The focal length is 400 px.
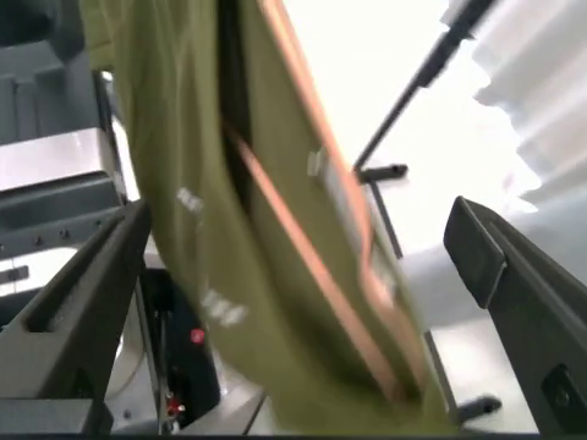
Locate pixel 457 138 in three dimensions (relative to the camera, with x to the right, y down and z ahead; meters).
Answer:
(0.567, -0.282, 1.393)

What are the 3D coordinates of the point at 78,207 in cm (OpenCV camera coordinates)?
(-21.1, -1.3, 37.5)

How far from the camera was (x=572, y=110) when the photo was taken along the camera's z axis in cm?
119.2

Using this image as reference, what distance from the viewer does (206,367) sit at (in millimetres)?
728

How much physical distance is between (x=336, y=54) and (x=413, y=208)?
62.4cm

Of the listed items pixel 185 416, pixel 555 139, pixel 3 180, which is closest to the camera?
pixel 3 180

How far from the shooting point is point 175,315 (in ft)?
2.500

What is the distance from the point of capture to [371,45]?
1.469m

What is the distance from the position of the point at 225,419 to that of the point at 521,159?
49.12 inches

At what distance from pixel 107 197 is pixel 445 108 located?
4.367 ft

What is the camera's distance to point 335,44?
1440mm

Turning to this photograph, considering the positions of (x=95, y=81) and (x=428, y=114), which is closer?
(x=95, y=81)

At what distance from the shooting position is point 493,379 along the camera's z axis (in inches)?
43.30

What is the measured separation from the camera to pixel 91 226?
375 millimetres

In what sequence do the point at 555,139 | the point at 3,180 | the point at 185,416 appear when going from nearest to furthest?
the point at 3,180 → the point at 185,416 → the point at 555,139

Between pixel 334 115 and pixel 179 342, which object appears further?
pixel 334 115

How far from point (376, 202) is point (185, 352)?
736mm

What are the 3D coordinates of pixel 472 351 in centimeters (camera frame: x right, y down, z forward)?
(49.7, 36.5, 111.9)

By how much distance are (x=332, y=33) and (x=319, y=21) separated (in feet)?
0.225

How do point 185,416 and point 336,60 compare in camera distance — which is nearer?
point 185,416

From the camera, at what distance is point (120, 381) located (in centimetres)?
32.6

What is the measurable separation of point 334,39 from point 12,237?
1346 millimetres

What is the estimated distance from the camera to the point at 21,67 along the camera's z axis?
1.278 feet
